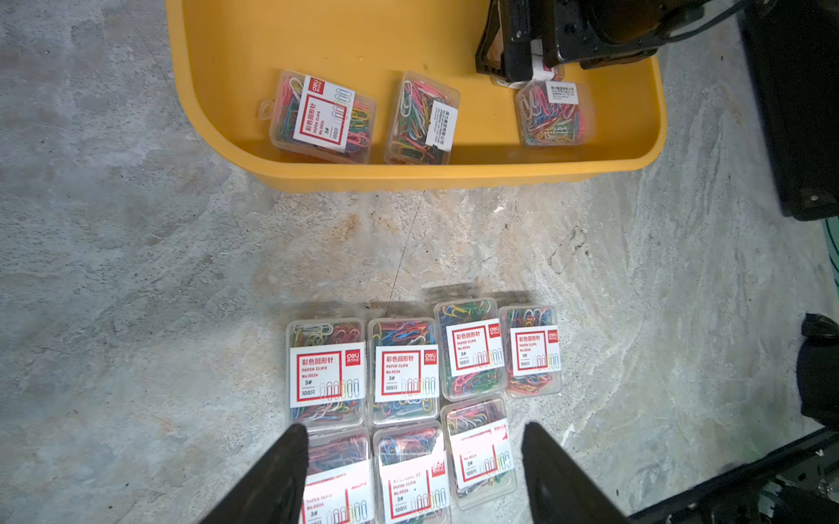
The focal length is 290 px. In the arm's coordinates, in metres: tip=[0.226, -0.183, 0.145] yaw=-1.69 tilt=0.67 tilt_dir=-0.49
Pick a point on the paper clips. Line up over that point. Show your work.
Paper clips: at (472, 349)
Spot straight below the gripper: (368, 369)
Error right in the picture: about 0.078 m
Error up in the picture: about 0.010 m
Picture right, in the arm's axes = (cos(yaw), sin(yaw)) = (cos(-1.69), sin(-1.69)) = (-0.119, -0.993)
Picture up, in the arm's axes = (-sin(yaw), cos(yaw)) = (0.993, -0.119)
Move = error right * picture right + error up * picture up = 0.078 * (-0.119, -0.993) + 0.010 * (0.993, -0.119) = (0.001, -0.079) m
Target = tip + move = (0.226, -0.183) + (0.001, -0.079) = (0.227, -0.262) m
Length of the move = sqrt(0.001^2 + (-0.079)^2) = 0.079 m
Lined up to begin with (within 0.02 m)? 0.079 >= 0.02, so no
